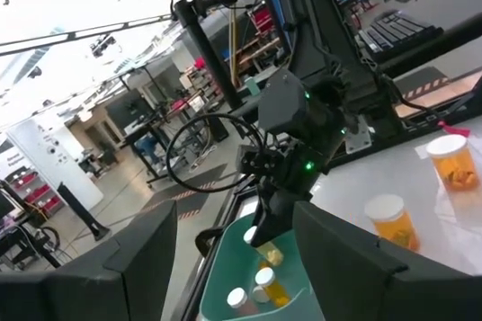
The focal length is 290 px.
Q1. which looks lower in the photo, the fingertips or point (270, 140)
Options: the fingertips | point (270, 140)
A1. the fingertips

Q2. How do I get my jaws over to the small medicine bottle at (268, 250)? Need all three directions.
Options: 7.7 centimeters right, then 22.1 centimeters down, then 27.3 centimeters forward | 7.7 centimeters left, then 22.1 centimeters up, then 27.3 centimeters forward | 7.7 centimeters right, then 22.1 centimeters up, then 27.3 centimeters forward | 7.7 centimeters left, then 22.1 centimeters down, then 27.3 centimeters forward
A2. 7.7 centimeters right, then 22.1 centimeters down, then 27.3 centimeters forward

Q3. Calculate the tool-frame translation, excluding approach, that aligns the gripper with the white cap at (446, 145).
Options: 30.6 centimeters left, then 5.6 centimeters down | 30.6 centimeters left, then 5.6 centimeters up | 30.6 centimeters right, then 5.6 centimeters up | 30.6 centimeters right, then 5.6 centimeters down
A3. 30.6 centimeters right, then 5.6 centimeters down

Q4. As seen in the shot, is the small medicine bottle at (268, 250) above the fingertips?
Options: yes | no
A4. no

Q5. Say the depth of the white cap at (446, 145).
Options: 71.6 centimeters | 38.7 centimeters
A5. 38.7 centimeters

